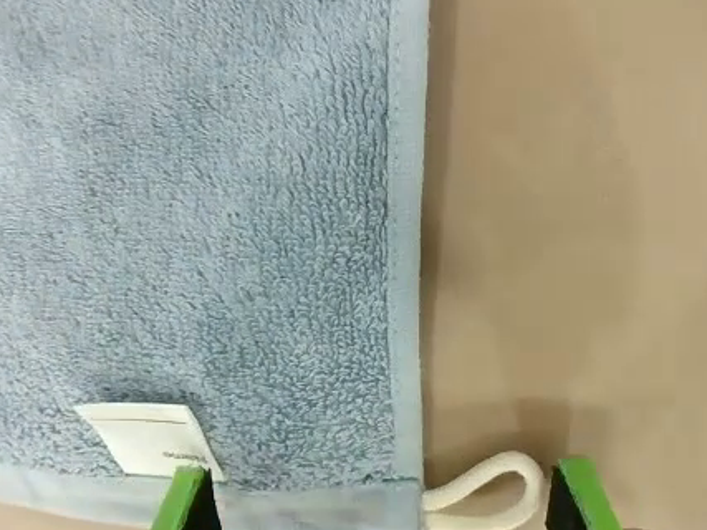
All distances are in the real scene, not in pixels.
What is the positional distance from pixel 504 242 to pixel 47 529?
0.550 ft

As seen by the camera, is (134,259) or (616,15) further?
(134,259)

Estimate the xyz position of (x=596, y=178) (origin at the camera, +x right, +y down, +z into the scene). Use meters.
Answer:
(0.052, -0.019, 0.122)

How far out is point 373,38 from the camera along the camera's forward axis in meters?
0.118

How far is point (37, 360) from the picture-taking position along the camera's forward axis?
0.148 m

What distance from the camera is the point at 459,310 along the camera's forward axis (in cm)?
13.3

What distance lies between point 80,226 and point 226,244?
0.038m

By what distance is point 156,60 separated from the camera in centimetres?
12.3

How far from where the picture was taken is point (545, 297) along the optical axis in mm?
130

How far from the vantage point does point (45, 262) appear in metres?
0.139

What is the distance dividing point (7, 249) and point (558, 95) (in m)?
0.138

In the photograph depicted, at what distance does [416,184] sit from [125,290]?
74 millimetres

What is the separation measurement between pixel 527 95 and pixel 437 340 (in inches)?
2.28

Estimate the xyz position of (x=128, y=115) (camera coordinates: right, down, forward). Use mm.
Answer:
(-51, -34, 127)

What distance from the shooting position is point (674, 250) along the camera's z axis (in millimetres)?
124

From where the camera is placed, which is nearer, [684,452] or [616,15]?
[616,15]

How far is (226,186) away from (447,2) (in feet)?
0.201

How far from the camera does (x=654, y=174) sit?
0.120 metres

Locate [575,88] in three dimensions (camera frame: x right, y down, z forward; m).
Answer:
(0.046, -0.038, 0.117)

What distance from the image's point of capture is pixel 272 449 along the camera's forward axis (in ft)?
0.485
